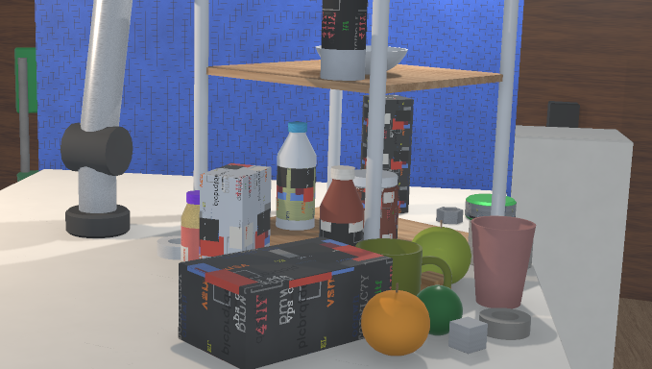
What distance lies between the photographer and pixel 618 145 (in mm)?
2593

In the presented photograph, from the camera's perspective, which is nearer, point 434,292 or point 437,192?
point 434,292

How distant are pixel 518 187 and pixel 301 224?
115.6 centimetres

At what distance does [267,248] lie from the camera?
3.911 feet

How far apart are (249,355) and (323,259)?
0.154m

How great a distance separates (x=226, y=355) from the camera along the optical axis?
107.2 centimetres

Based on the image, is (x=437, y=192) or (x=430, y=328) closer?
(x=430, y=328)

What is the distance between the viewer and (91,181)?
1.559m

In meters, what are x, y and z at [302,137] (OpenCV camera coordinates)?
(-0.035, -0.072, 1.597)

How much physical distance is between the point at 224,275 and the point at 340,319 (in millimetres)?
141

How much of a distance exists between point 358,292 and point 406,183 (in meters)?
0.667

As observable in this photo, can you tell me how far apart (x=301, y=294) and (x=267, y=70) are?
49.7 cm

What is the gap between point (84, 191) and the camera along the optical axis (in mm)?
1567

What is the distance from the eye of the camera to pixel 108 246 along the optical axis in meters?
1.515

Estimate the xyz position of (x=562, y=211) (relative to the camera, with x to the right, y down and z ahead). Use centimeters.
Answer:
(59.5, 6.9, 263.7)

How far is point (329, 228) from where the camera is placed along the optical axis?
129.1 cm

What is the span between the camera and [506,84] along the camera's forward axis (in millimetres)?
1540

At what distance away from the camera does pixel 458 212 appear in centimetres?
172.7

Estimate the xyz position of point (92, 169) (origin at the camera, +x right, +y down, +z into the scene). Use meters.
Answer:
(-0.351, -0.022, 1.555)

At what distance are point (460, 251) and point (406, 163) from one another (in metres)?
0.459
